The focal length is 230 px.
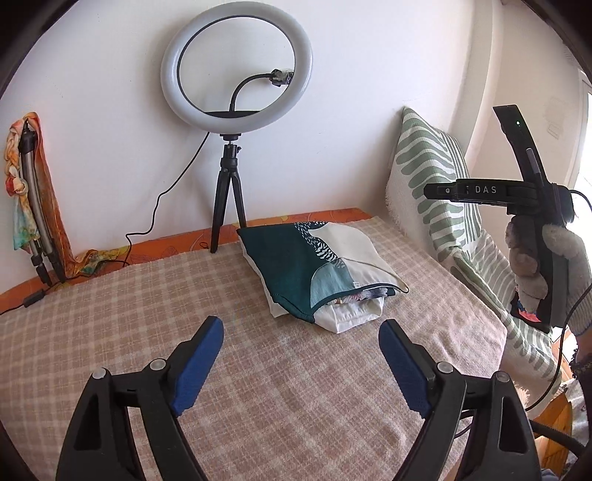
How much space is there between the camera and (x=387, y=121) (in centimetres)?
59.6

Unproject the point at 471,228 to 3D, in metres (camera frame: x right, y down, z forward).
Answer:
(0.780, -0.124, 0.809)

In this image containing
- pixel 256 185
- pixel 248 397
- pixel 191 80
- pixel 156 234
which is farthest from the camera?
pixel 256 185

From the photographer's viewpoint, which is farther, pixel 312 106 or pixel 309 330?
pixel 312 106

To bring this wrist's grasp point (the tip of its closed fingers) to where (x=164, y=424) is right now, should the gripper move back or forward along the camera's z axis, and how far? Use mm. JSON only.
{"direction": "back", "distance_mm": 87}

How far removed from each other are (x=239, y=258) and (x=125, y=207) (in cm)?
26.0

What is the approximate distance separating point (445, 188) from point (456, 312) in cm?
37.2

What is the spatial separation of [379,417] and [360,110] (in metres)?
0.68

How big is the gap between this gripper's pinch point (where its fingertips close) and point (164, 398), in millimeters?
89

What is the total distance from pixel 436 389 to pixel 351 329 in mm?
295

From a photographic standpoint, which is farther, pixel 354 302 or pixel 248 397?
pixel 354 302

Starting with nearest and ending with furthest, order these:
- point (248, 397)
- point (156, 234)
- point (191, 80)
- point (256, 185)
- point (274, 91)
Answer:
point (248, 397) < point (191, 80) < point (274, 91) < point (156, 234) < point (256, 185)

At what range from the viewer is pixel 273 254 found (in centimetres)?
35.4

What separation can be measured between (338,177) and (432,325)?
0.47 meters

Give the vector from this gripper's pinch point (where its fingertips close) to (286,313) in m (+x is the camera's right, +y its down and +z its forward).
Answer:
(-0.017, 0.050, 0.205)

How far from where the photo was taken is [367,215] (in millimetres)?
745

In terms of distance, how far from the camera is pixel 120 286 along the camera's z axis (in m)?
0.31

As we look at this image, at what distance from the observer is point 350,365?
29.1 centimetres

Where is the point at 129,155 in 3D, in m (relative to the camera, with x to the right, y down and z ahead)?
(-0.302, -0.180, 0.297)

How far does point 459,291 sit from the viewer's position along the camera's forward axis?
489mm

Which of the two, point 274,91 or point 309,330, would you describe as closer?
point 309,330

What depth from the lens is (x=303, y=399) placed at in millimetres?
242

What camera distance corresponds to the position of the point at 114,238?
36.4 cm

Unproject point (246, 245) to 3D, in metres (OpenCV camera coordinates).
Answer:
(-0.085, -0.018, 0.370)

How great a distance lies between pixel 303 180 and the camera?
1.895 ft

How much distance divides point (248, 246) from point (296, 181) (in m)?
0.28

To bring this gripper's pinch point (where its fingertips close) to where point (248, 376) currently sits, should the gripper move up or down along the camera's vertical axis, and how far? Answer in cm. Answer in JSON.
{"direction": "down", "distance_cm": 11.6}
